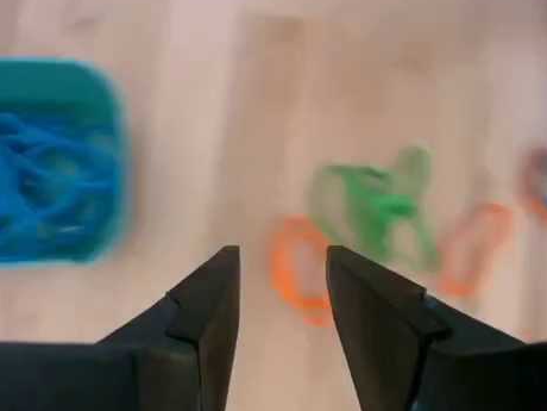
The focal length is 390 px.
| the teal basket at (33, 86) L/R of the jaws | left |
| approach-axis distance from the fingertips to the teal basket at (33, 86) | 4.6 in |
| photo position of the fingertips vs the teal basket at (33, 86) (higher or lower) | lower |
